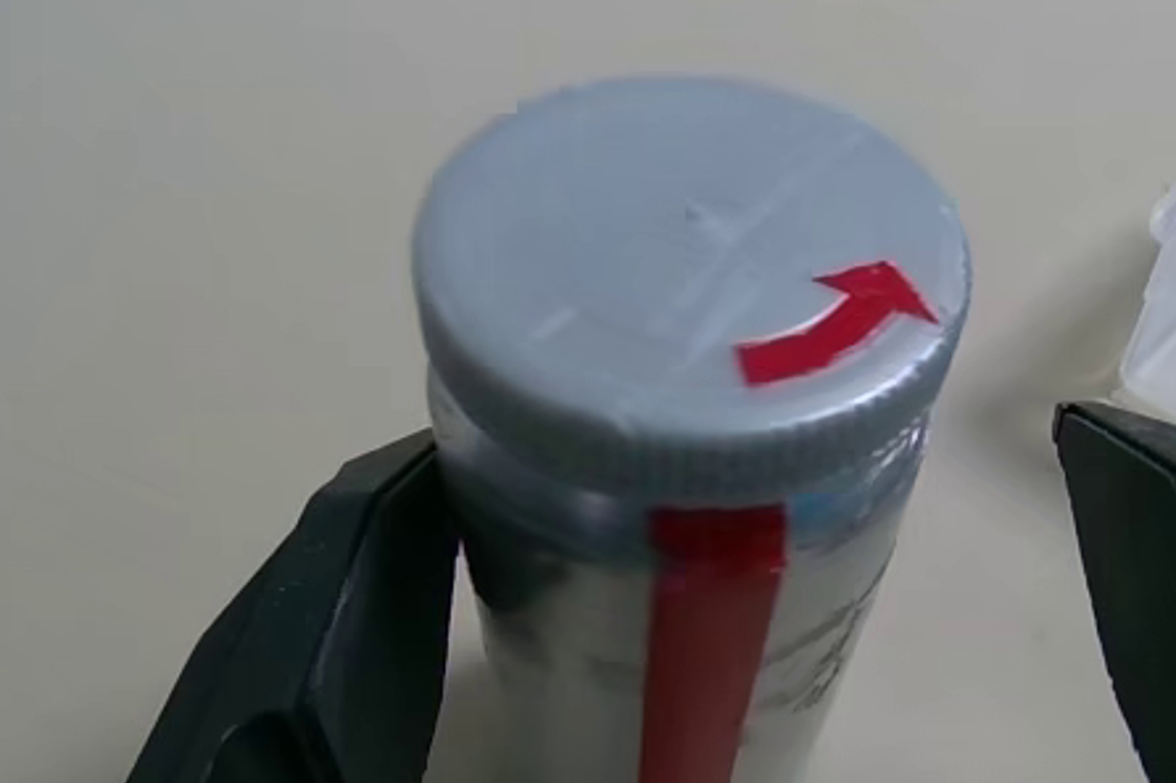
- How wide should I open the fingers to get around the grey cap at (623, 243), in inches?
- Around 1.8 inches across.
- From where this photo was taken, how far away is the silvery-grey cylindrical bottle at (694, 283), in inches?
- I'd estimate 3.2 inches.
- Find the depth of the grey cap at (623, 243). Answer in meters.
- I'd estimate 0.085 meters.
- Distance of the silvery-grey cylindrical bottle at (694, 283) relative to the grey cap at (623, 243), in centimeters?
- About 0.7 centimeters.
